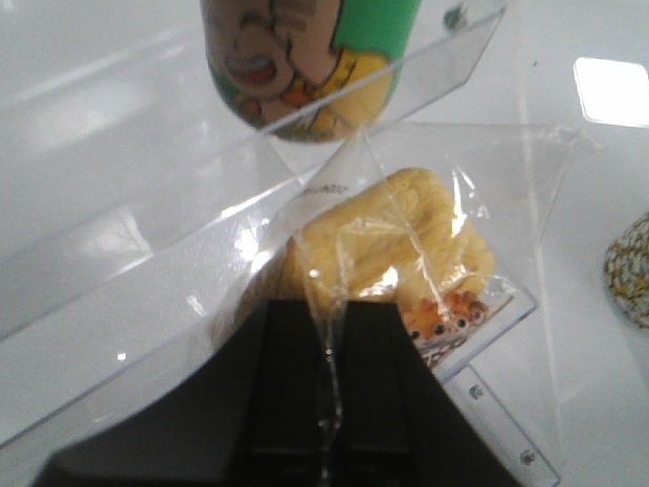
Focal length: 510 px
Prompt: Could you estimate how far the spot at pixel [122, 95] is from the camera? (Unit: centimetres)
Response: 41.6 centimetres

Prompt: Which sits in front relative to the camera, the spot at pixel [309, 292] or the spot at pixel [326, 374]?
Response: the spot at pixel [326, 374]

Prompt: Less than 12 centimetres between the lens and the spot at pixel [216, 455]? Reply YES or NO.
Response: YES

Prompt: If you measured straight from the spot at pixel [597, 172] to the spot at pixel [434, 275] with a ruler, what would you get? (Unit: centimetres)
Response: 35.8 centimetres

